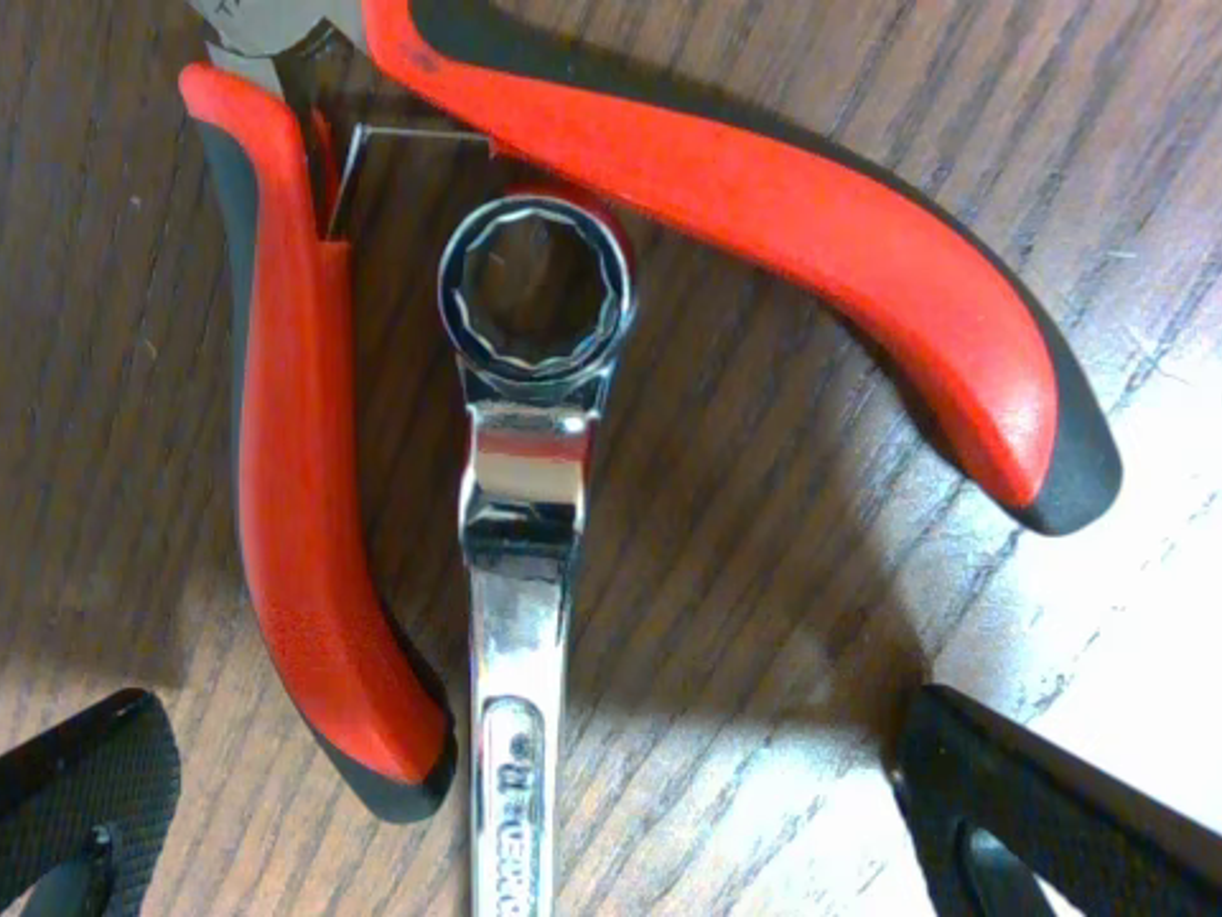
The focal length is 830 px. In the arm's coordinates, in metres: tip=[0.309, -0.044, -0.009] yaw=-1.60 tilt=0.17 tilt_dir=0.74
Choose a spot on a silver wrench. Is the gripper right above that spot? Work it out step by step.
Silver wrench: at (533, 380)
Where the gripper would land: (520, 756)
Offset right in the picture ≈ 0.002 m
Offset up in the picture ≈ 0.044 m
Picture right, in the arm's axes = (cos(yaw), sin(yaw)) = (cos(-1.60), sin(-1.60)) = (-0.029, -1.000)
Picture up, in the arm's axes = (-sin(yaw), cos(yaw)) = (1.000, -0.029)
Move = offset right * picture right + offset up * picture up = 0.002 * (-0.029, -1.000) + 0.044 * (1.000, -0.029) = (0.044, -0.003) m
New position = tip + move = (0.309, -0.044) + (0.044, -0.003) = (0.353, -0.047) m
Length of the move = sqrt(0.044^2 + (-0.003)^2) = 0.044 m
Lined up (within 0.02 m)? 0.044 >= 0.02, so no
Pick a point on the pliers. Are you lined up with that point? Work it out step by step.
Pliers: at (737, 177)
Where the gripper would land: (520, 756)
Offset right in the picture ≈ 0.019 m
Offset up in the picture ≈ 0.064 m
Picture right, in the arm's axes = (cos(yaw), sin(yaw)) = (cos(-1.60), sin(-1.60)) = (-0.029, -1.000)
Picture up, in the arm's axes = (-sin(yaw), cos(yaw)) = (1.000, -0.029)
Move = offset right * picture right + offset up * picture up = 0.019 * (-0.029, -1.000) + 0.064 * (1.000, -0.029) = (0.063, -0.021) m
New position = tip + move = (0.309, -0.044) + (0.063, -0.021) = (0.372, -0.065) m
Length of the move = sqrt(0.063^2 + (-0.021)^2) = 0.066 m
Lined up (within 0.02 m)? 0.066 >= 0.02, so no
